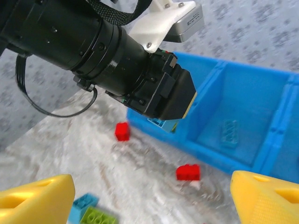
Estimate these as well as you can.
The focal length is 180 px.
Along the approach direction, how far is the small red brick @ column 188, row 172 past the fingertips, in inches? ~8.0 inches
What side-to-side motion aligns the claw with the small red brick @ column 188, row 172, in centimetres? Right 7.5 centimetres
